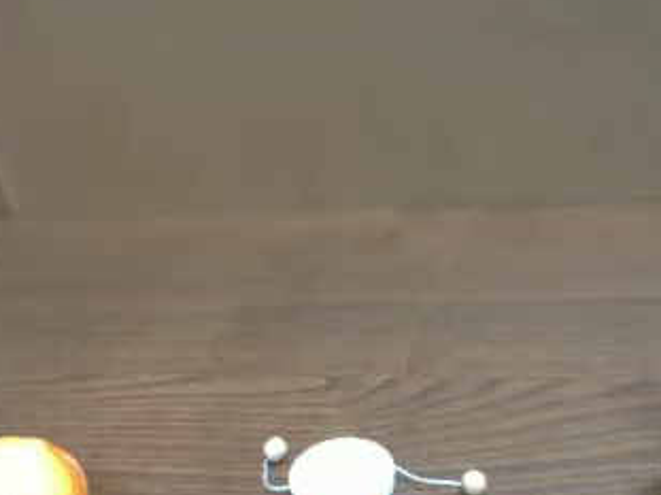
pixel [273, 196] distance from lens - 619 mm
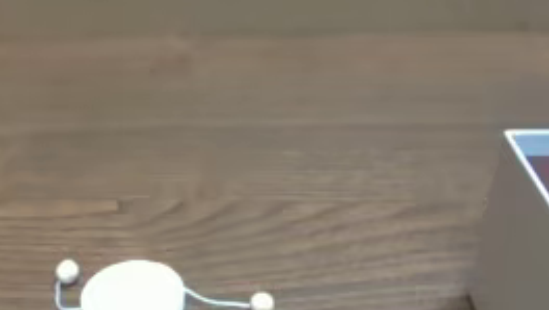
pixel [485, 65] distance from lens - 553 mm
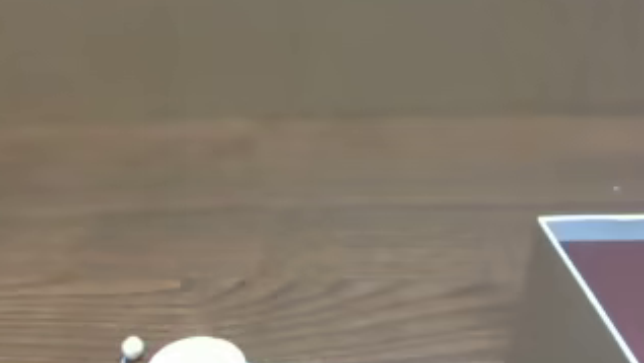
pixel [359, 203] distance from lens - 477 mm
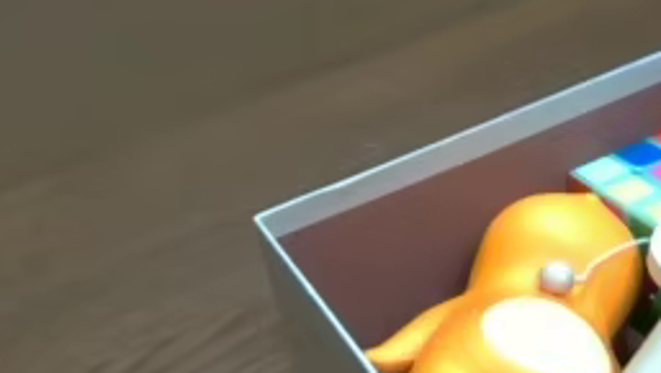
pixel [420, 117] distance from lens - 541 mm
